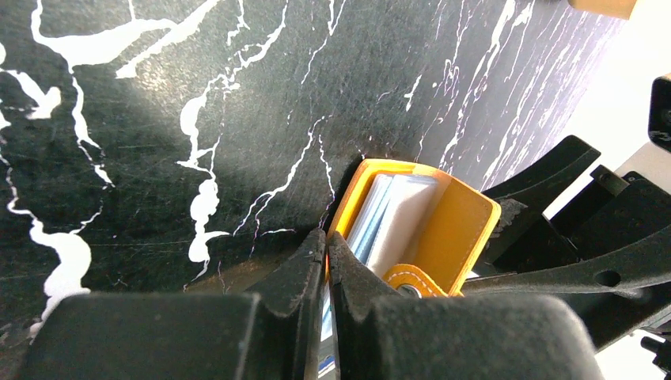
point x=38, y=47 range from camera:
55 millimetres
depth to point x=233, y=74:
83 millimetres
point x=277, y=93 camera range:
96 millimetres
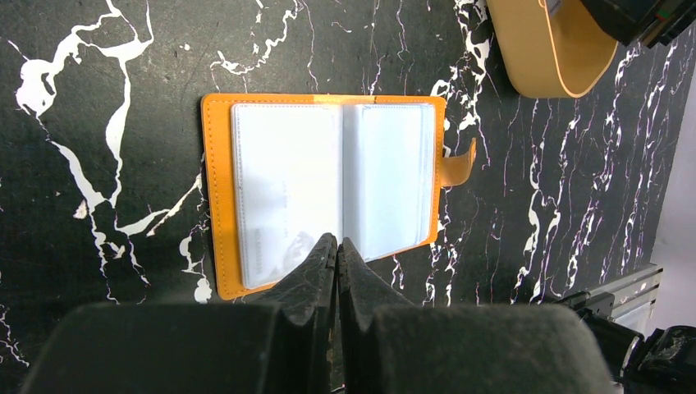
point x=511, y=364 range from camera:
30 millimetres
depth to point x=669, y=309:
590 millimetres
point x=250, y=199 camera range:
177 millimetres
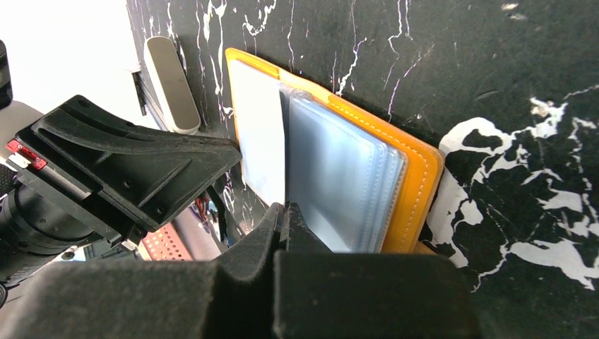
point x=466, y=15 range from camera:
83 millimetres
depth to point x=277, y=32:
160 millimetres
point x=349, y=72 camera range:
126 millimetres
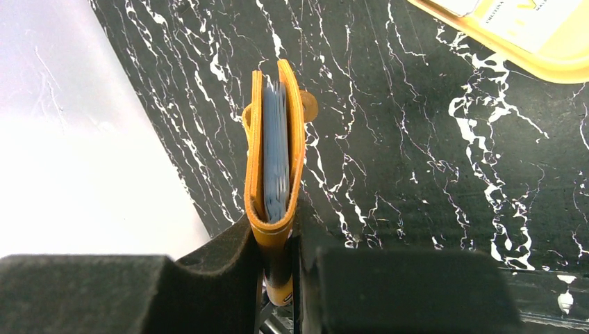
point x=361, y=184 range from camera:
417 millimetres
depth to point x=81, y=47:
597 millimetres
point x=437, y=71 camera range:
307 millimetres
